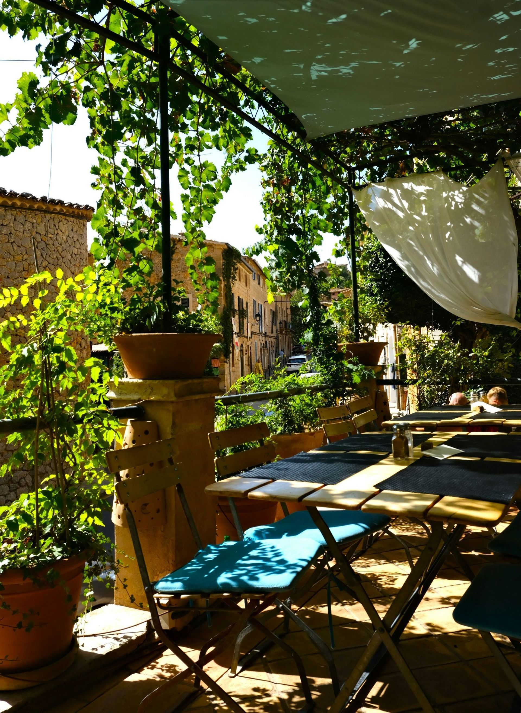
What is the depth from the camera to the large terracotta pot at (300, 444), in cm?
355.9
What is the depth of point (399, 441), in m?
2.027
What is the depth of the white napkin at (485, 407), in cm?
342.7
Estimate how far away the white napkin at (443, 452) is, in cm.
210.9
